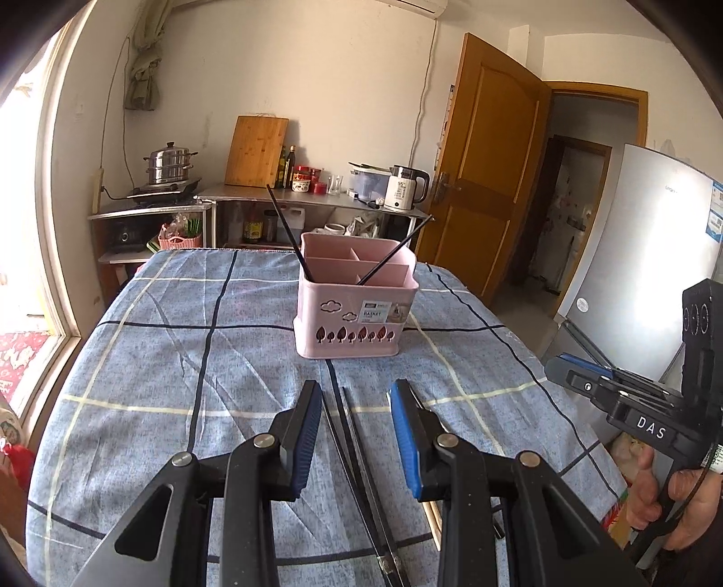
point (442, 450)-point (269, 210) closer to camera ... Point (442, 450).
depth to point (499, 325) ... 53 cm.
point (324, 90) camera distance ... 125 cm.
